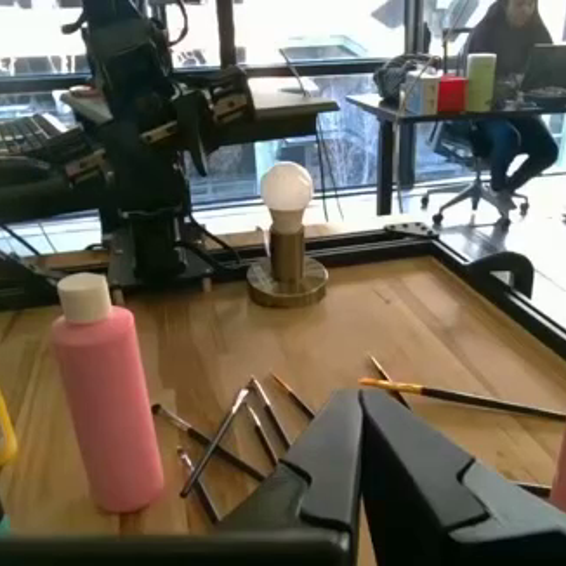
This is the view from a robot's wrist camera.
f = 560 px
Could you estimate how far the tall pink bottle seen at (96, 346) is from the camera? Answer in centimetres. 32.0
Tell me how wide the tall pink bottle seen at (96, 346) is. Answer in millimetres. 44
